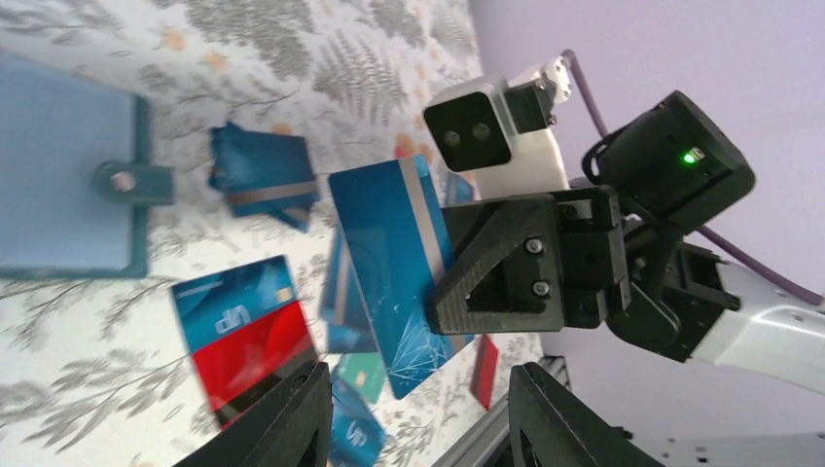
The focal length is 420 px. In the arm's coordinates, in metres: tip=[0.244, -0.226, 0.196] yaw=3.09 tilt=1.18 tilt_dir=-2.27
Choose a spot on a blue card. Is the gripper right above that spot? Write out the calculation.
Blue card: at (393, 228)
Going straight down, the gripper lands at: (90, 397)
Error right in the picture ≈ 0.032 m
Error up in the picture ≈ 0.058 m
Picture right, in the arm's axes = (cos(yaw), sin(yaw)) = (cos(3.09), sin(3.09)) = (-0.999, 0.052)
Picture up, in the arm's axes = (-sin(yaw), cos(yaw)) = (-0.052, -0.999)
Move = error right · picture right + error up · picture up = 0.032 · (-0.999, 0.052) + 0.058 · (-0.052, -0.999) = (-0.035, -0.056) m
Target = tip + move = (0.244, -0.226) + (-0.035, -0.056) = (0.209, -0.282) m
Distance to move = √((-0.035)² + (-0.056)²) = 0.066 m
Lined up (within 0.02 m)? 0.066 ≥ 0.02, so no
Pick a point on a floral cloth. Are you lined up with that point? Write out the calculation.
Floral cloth: at (325, 70)
Going straight down, the gripper lands at: (90, 397)
Error right in the picture ≈ 0.113 m
Error up in the picture ≈ 0.281 m
Picture right, in the arm's axes = (cos(yaw), sin(yaw)) = (cos(3.09), sin(3.09)) = (-0.999, 0.052)
Picture up, in the arm's axes = (-sin(yaw), cos(yaw)) = (-0.052, -0.999)
Move = error right · picture right + error up · picture up = 0.113 · (-0.999, 0.052) + 0.281 · (-0.052, -0.999) = (-0.127, -0.275) m
Target = tip + move = (0.244, -0.226) + (-0.127, -0.275) = (0.117, -0.501) m
Distance to move = √((-0.127)² + (-0.275)²) = 0.303 m
Lined up (within 0.02 m)? 0.303 ≥ 0.02, so no
